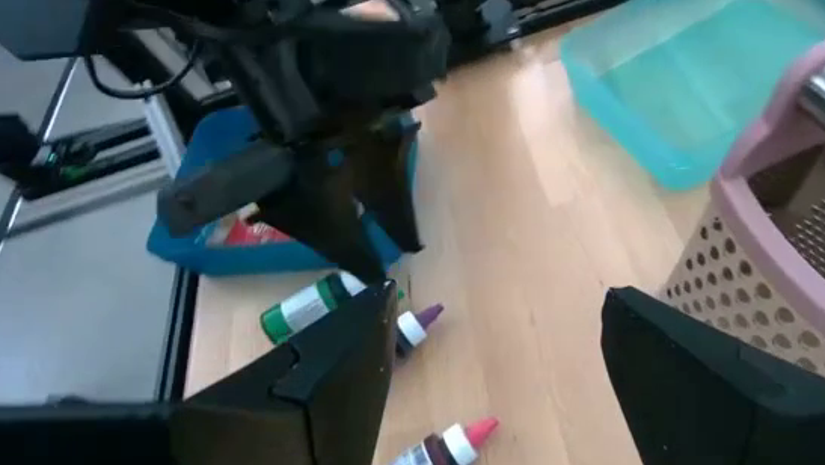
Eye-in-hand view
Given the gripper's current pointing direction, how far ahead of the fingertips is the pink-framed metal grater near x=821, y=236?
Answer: 18.1 centimetres
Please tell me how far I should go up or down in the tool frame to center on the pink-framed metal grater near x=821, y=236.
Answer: 6.1 centimetres down
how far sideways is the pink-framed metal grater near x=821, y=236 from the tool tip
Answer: 21.4 centimetres to the right
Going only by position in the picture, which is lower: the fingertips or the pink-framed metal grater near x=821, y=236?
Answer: the fingertips
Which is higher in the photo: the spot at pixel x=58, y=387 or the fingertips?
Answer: the fingertips
